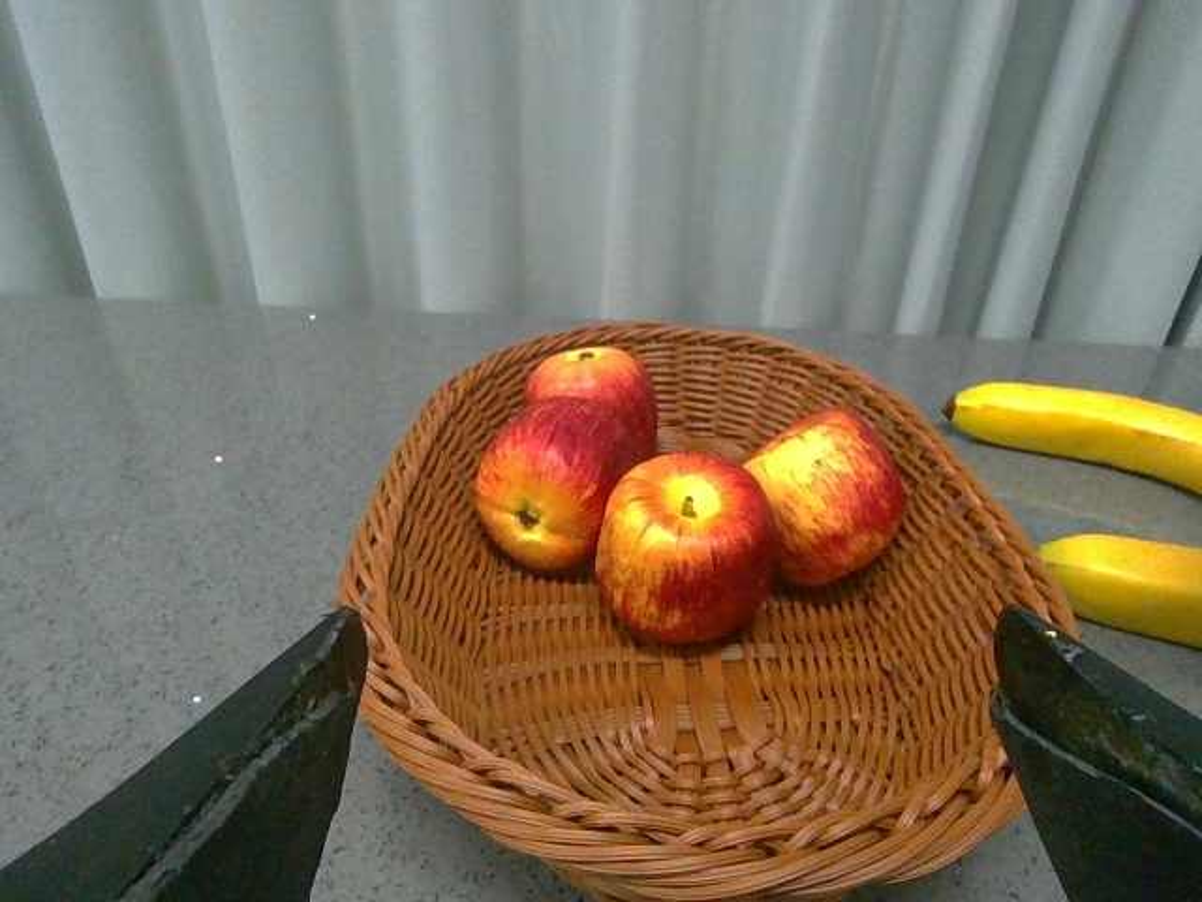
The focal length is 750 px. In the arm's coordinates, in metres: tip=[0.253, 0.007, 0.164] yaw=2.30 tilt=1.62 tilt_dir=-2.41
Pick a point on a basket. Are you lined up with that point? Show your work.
Basket: pixel (404, 566)
Going straight down, the gripper lands: below the picture
Error right in the picture ≈ -0.074 m
Error up in the picture ≈ 0.135 m
Picture right, in the arm's axes = (cos(yaw), sin(yaw)) = (cos(2.30), sin(2.30)) = (-0.666, 0.746)
Picture up, in the arm's axes = (-sin(yaw), cos(yaw)) = (-0.746, -0.666)
Move = error right * picture right + error up * picture up = -0.074 * (-0.666, 0.746) + 0.135 * (-0.746, -0.666) = (-0.051, -0.145) m
New position = tip + move = (0.253, 0.007) + (-0.051, -0.145) = (0.202, -0.138) m
Distance to move = sqrt((-0.051)^2 + (-0.145)^2) = 0.154 m
Lined up (within 0.02 m)? 0.154 >= 0.02, so no
